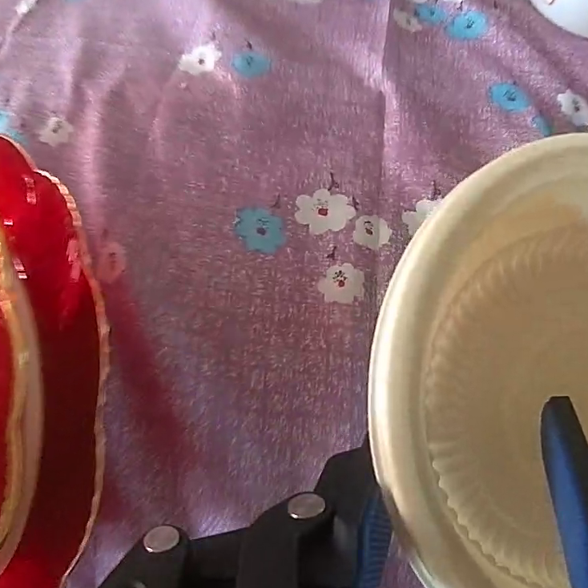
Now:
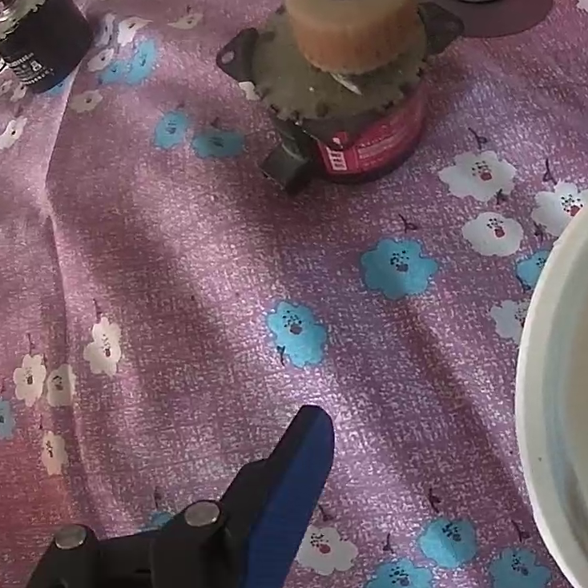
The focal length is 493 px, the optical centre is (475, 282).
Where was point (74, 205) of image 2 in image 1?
[415, 99]
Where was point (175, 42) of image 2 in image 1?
[504, 30]
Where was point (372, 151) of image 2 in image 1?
out of view
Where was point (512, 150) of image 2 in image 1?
out of view
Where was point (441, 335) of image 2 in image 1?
out of view
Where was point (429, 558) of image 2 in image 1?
out of view
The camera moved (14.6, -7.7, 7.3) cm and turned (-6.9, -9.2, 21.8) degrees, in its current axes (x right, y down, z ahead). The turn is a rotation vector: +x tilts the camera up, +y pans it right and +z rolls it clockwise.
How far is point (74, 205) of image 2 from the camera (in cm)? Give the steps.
Match in image 1: (415, 99)
Lens distortion: too large to triangulate
Depth by eye ≈ 16.6 cm
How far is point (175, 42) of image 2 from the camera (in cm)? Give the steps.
Match in image 1: (504, 30)
Lens distortion: too large to triangulate
Depth by eye ≈ 19.7 cm
